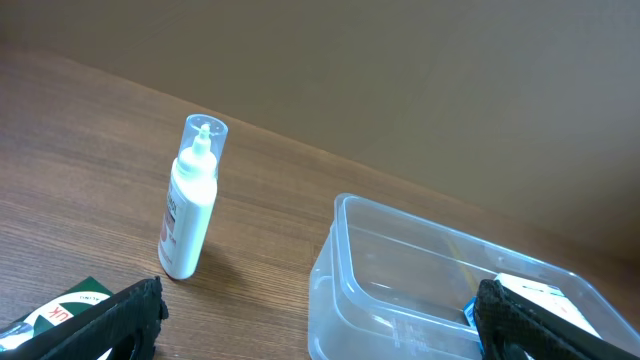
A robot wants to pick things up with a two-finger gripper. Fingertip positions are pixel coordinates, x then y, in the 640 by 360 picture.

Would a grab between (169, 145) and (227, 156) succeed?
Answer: Yes

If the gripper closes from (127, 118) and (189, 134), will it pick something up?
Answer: No

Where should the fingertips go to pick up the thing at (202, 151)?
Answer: [[162, 159], [234, 169]]

